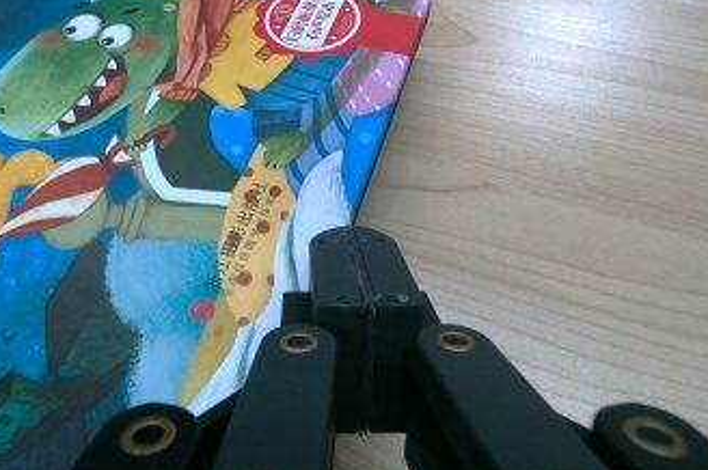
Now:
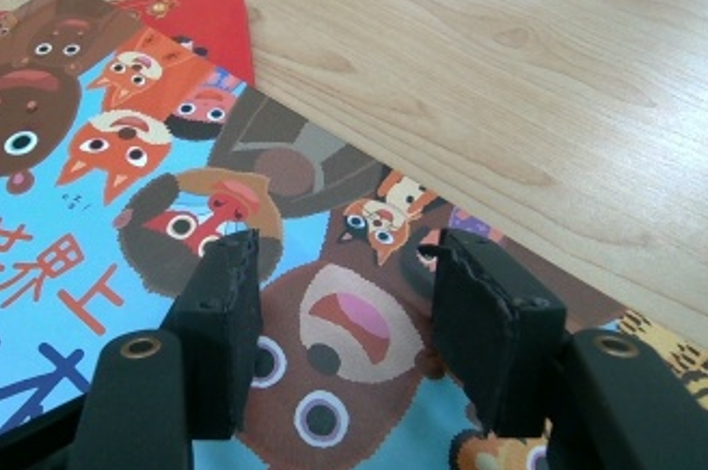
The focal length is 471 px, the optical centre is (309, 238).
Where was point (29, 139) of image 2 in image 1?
out of view
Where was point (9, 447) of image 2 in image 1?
on the gripper
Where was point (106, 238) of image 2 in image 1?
out of view
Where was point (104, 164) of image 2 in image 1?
out of view
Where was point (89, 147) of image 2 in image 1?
out of view
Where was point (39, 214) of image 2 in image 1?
out of view
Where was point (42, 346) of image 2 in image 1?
out of view
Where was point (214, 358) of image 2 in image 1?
on the gripper
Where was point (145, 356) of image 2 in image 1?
on the gripper
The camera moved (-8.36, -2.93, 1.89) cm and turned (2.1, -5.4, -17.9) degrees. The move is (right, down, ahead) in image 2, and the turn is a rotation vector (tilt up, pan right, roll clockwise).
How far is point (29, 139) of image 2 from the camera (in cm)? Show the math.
Match in image 1: out of view, so can't triangulate
Estimated depth: about 14.0 cm
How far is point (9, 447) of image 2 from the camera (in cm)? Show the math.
Match in image 1: it moves with the camera, so can't triangulate
Estimated depth: about 5.8 cm
